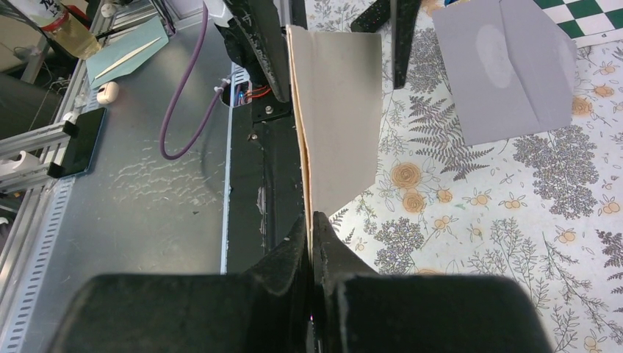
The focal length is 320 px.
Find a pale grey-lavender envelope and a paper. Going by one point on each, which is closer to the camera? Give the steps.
Pale grey-lavender envelope: at (494, 108), depth ≈ 43.0 cm
Paper: at (150, 29), depth ≈ 78.7 cm
Compare the depths: 43.0 < 78.7
Closer to the camera: pale grey-lavender envelope
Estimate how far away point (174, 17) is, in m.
0.770
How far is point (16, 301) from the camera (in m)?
0.523
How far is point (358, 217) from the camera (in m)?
0.427
